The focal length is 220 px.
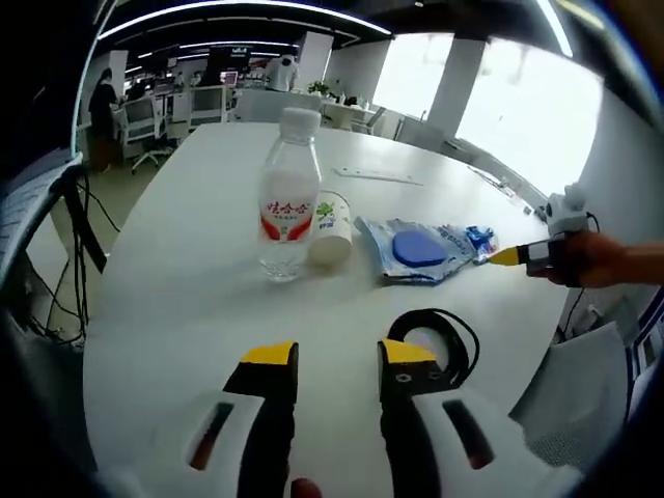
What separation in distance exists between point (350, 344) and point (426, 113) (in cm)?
366.1

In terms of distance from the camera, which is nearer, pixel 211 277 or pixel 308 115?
pixel 308 115

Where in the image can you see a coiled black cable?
(436, 334)

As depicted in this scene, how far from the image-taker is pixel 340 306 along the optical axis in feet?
0.76

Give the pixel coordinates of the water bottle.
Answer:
[287, 197]

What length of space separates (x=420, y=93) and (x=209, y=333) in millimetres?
4165

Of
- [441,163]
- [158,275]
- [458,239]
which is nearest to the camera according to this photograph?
[158,275]

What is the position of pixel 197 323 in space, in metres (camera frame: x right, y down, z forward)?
(-0.136, 0.073, 0.171)

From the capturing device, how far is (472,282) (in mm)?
318

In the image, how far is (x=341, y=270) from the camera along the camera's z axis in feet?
0.90

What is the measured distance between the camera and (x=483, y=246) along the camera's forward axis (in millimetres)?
399

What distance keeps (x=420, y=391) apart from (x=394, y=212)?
0.40m

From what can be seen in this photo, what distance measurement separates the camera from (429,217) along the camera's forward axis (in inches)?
18.02

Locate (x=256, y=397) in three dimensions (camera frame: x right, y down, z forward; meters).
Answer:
(-0.030, 0.055, 0.062)

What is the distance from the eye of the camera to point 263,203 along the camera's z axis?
0.569 ft

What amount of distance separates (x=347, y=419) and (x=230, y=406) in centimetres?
13.1

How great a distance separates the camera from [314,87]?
113.88 inches

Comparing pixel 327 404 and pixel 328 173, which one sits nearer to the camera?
pixel 327 404

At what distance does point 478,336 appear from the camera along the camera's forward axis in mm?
233

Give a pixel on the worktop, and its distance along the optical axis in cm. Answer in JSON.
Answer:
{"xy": [187, 270], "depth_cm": 21.1}
